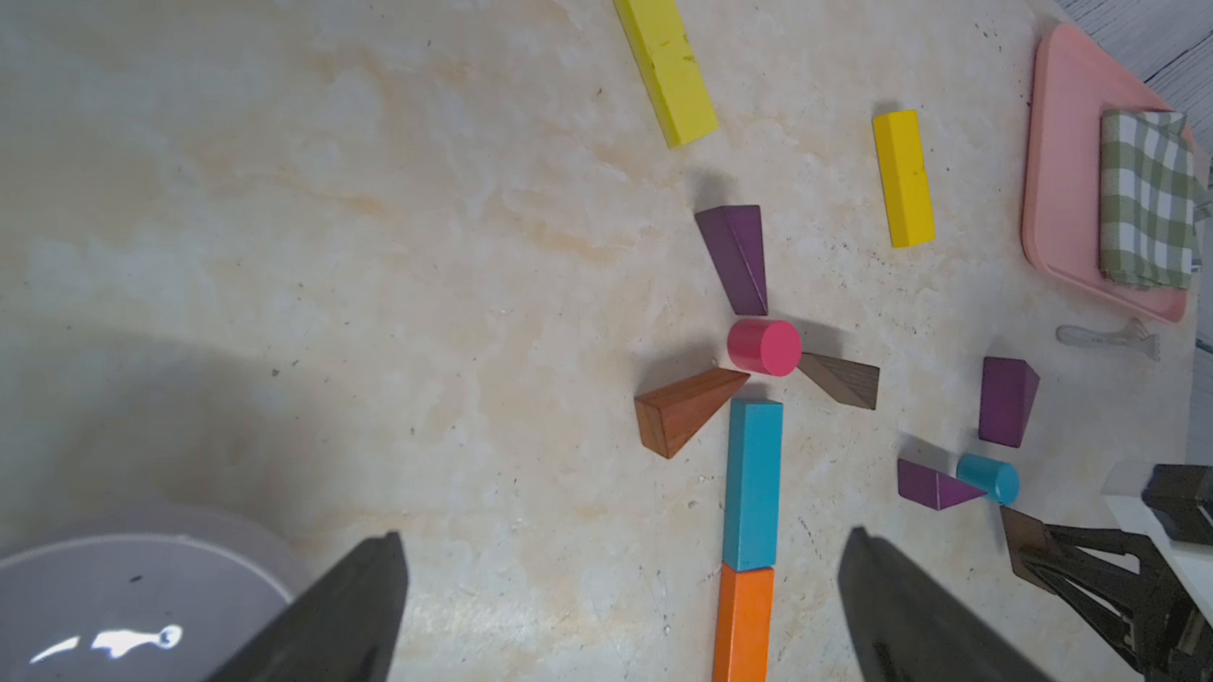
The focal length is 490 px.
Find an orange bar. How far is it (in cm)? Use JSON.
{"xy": [745, 587], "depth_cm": 28.1}
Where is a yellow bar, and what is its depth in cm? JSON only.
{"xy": [643, 0], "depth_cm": 26.4}
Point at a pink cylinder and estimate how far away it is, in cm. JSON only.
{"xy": [764, 342], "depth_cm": 27.1}
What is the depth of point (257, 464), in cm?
19.7
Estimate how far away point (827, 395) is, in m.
0.329
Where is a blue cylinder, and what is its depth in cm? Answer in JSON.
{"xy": [982, 472], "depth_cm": 36.5}
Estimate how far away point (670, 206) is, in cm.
28.2
